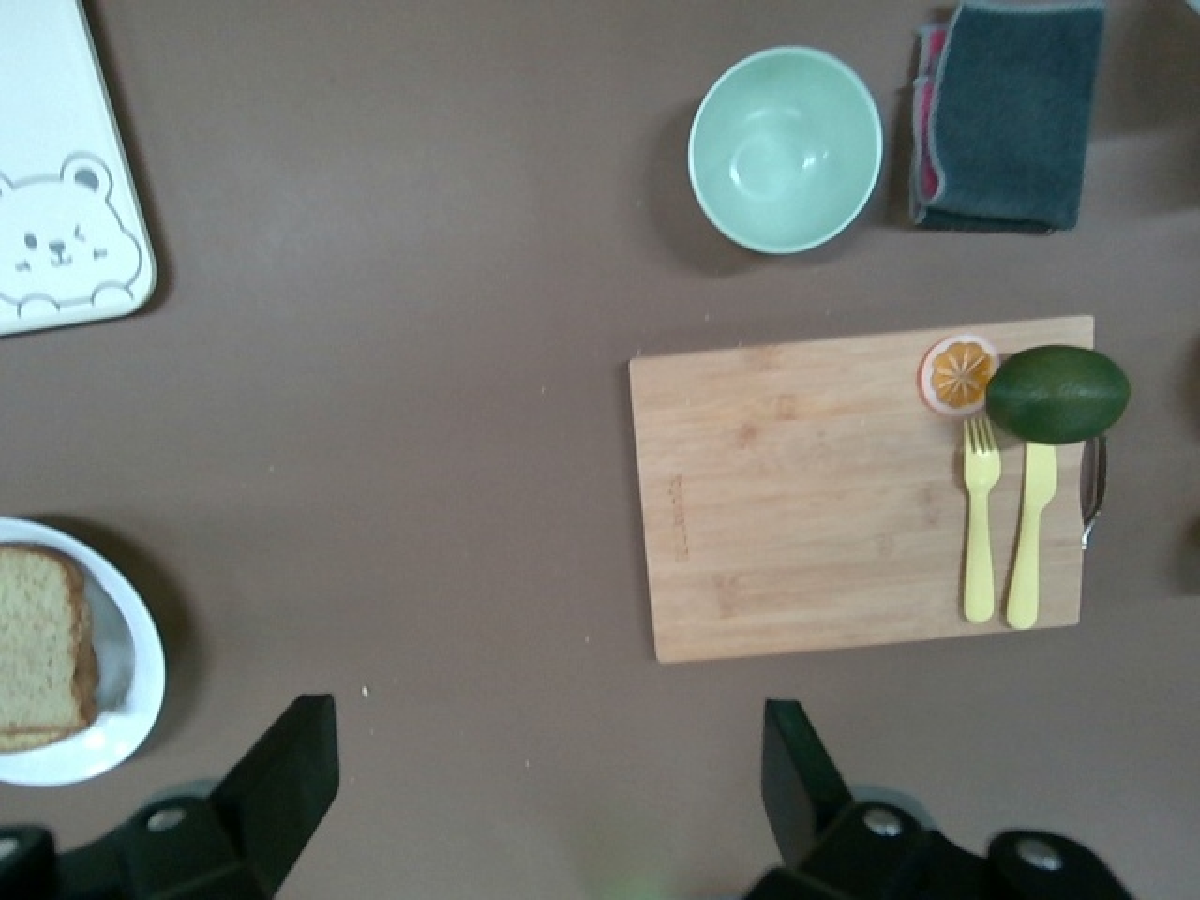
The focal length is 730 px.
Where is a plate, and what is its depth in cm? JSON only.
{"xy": [126, 642], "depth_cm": 56.3}
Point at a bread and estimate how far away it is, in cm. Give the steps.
Pixel: (47, 657)
Opposite edges: (48, 550), (48, 741)
Size in the image = 741 − 550 = 191 px
Real size ≈ 14.6 cm
Depth = focal length × real size / size in the image = 730 × 14.6 / 191 = 55.8 cm
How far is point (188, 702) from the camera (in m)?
0.59
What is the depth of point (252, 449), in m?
0.55
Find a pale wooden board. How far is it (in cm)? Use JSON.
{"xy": [801, 477], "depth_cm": 52.9}
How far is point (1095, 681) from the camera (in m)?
0.58
